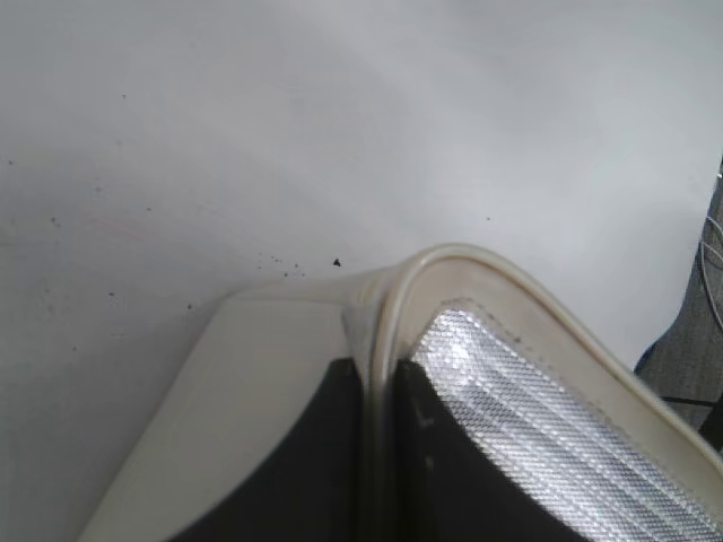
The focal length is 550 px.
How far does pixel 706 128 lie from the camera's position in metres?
0.387

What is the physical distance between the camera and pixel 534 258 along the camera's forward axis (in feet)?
1.036

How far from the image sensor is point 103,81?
22.9 centimetres

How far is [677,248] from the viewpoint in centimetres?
36.4

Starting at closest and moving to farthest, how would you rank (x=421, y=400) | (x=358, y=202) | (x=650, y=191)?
(x=421, y=400) < (x=358, y=202) < (x=650, y=191)

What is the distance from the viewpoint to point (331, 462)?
0.079 meters

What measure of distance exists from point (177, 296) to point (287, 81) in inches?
4.39

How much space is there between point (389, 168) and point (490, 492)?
222 mm

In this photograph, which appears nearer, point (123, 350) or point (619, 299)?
point (123, 350)

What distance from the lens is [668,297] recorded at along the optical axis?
0.357 meters

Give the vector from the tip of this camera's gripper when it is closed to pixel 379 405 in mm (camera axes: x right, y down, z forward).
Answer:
(1, -3, -16)

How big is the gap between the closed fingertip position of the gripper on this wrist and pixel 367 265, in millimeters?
153

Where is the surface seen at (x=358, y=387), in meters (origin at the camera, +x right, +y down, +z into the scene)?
(-0.001, 0.025, 0.104)

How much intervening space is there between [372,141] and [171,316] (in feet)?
0.418

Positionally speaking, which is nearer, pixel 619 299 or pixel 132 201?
pixel 132 201

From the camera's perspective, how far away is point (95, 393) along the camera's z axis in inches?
8.48

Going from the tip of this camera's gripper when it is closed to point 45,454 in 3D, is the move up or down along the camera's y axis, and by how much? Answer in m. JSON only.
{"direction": "down", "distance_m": 0.042}

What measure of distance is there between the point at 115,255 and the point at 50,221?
26 millimetres

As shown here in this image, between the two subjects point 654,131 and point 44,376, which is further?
point 654,131

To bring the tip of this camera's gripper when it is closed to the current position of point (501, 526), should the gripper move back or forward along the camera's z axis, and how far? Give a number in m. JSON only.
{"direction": "back", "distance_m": 0.056}

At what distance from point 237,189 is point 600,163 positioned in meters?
0.225

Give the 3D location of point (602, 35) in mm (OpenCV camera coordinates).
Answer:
(152, -137, 355)

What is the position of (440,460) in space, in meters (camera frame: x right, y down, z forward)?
(0.011, 0.030, 0.080)

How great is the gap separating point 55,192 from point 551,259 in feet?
0.826

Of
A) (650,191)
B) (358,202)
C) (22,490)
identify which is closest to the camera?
(22,490)

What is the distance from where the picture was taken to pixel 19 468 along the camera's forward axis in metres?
0.202

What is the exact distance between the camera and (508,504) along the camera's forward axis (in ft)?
0.227
